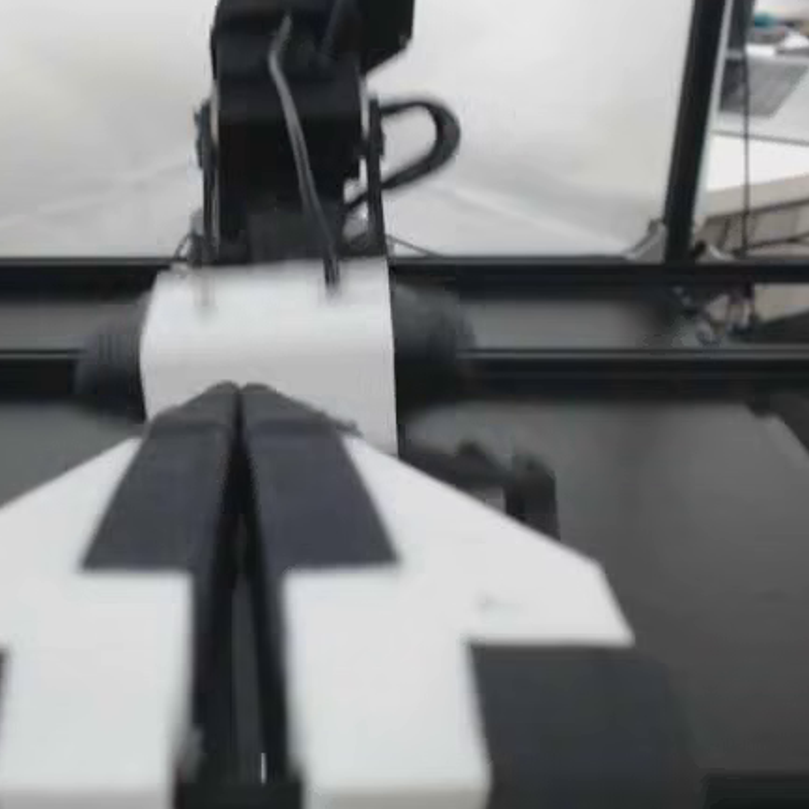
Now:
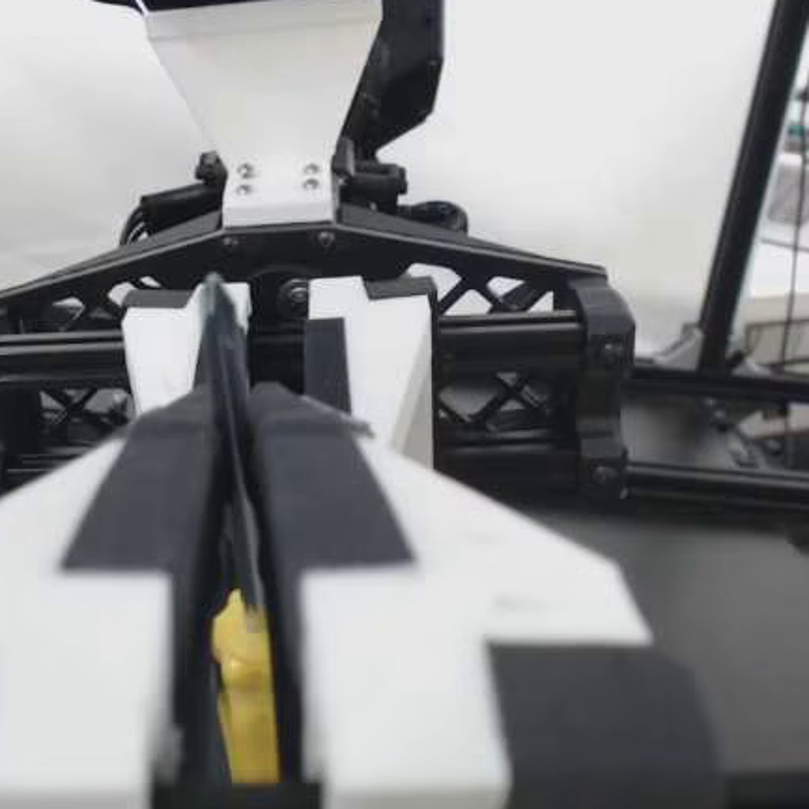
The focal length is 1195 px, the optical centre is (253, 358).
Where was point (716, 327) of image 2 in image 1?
[678, 221]
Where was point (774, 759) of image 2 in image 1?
[726, 587]
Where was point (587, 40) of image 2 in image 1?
out of view
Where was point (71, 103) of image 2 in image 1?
[72, 69]
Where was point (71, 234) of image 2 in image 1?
[84, 190]
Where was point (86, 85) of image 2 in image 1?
[84, 51]
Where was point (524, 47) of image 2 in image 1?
out of view
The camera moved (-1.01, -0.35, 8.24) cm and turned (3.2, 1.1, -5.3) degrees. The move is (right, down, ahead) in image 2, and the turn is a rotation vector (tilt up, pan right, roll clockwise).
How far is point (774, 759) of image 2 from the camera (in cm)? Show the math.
Match in image 1: (726, 587)
Lens distortion: small
Corrected for the turn = (726, 587) rotated by (-3.2, -1.1, 5.3) degrees = (679, 697)
Disparity in x = 679 - 774 = -95 px
Pixels from centre = 679 - 253 = 426 px
Depth = (focal length * move right - pixels from centre * move ahead) / disparity = (1195 * (-1.01) - 426 * 8.24) / (-95) = (-1206.95 - 3510.24) / (-95) = -4717.19 / (-95) = 49.7 cm
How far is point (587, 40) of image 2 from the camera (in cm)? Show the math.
Match in image 1: out of view, so can't triangulate
Depth by eye ≈ 80.7 cm
